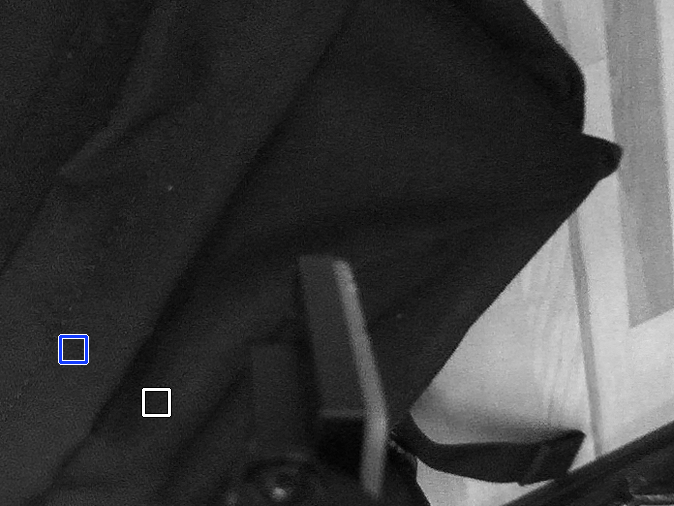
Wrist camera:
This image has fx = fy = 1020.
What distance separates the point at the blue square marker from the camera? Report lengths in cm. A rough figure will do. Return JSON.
{"answer_cm": 29}
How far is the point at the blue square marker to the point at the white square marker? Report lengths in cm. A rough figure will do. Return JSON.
{"answer_cm": 3}
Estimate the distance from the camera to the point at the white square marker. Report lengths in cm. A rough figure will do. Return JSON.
{"answer_cm": 30}
